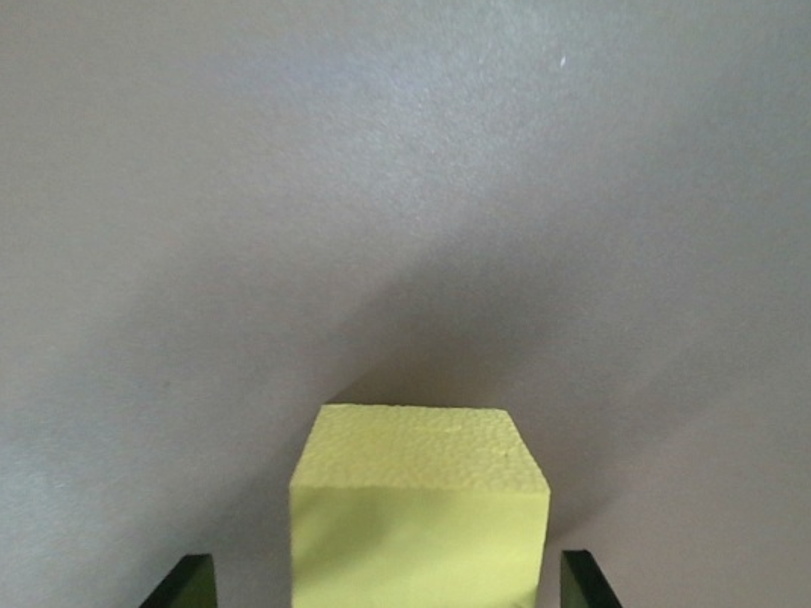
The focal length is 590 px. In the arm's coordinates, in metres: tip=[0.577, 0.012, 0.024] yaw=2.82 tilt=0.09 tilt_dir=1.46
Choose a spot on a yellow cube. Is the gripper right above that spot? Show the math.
Yellow cube: at (417, 573)
Where the gripper would land: (389, 560)
Gap right in the image ≈ 0.008 m
Gap up in the image ≈ 0.016 m (measured in the arm's xy plane; from this camera angle, the point appears below the landing spot)
Image right, in the arm's axes = (cos(yaw), sin(yaw)) = (cos(2.82), sin(2.82)) = (-0.949, 0.316)
Image up, in the arm's axes = (-sin(yaw), cos(yaw)) = (-0.316, -0.949)
Move = gap right * image right + gap up * image up = 0.008 * (-0.949, 0.316) + 0.016 * (-0.316, -0.949) = (-0.013, -0.013) m
Target = tip + move = (0.577, 0.012) + (-0.013, -0.013) = (0.564, -0.001) m
Length of the move = sqrt((-0.013)^2 + (-0.013)^2) = 0.018 m
Lined up (within 0.02 m)? 0.018 < 0.02, so yes
